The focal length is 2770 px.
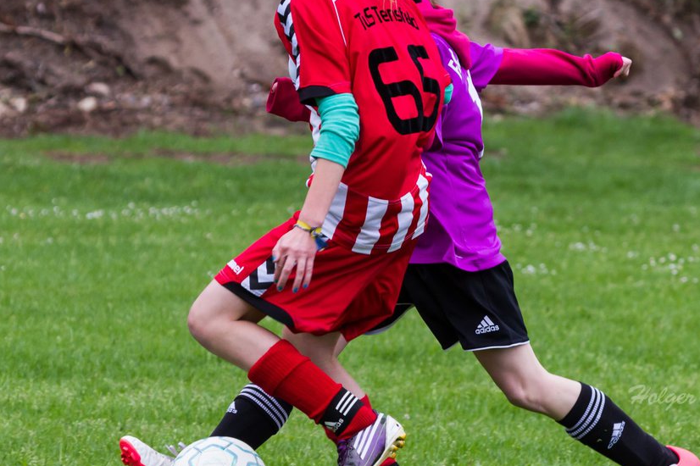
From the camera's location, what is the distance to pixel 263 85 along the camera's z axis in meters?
34.5

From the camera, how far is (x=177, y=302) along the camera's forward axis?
1599cm

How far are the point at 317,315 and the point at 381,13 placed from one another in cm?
92

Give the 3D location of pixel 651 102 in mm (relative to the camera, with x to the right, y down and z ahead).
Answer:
(4026, -1750, 36931)

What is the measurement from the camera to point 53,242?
19.3 meters

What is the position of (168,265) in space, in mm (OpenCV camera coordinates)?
(-1177, 211, 17974)

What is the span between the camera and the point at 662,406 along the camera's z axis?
12.4 meters

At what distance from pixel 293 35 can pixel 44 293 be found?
8369 mm

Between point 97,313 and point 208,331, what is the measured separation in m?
6.95

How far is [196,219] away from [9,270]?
14.7 feet

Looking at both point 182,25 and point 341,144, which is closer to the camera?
point 341,144

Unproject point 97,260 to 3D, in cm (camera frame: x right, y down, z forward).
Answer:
(-165, 18, 1817)

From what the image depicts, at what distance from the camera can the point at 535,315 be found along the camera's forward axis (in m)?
16.0

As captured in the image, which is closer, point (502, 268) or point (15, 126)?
point (502, 268)

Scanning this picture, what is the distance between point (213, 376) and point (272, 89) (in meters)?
4.54

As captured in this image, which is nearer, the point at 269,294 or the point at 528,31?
the point at 269,294

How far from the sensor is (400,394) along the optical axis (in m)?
12.6

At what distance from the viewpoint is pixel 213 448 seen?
346 inches

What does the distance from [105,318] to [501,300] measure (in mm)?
6601

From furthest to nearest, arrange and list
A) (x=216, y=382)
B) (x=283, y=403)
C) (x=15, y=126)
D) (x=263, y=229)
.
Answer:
1. (x=15, y=126)
2. (x=263, y=229)
3. (x=216, y=382)
4. (x=283, y=403)

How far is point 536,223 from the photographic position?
22.7 metres

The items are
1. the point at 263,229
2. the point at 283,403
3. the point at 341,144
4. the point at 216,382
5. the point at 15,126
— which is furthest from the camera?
the point at 15,126

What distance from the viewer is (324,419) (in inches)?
334
